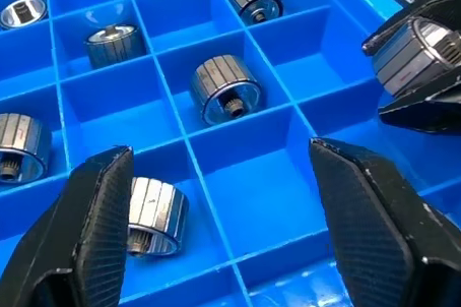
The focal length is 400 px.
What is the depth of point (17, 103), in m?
0.193
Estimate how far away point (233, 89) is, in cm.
19.3
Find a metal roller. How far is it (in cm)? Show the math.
Location: (158, 208)
Edge pixels: (155, 255), (161, 181)
Apparent span = sqrt((161 - 155)**2 + (255 - 181)**2) = 74 px
Actual span ~ 3.0 cm
Distance = focal length * actual span / apparent span = 400 * 3.0 / 74 = 16.2 cm
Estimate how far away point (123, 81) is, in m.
0.208
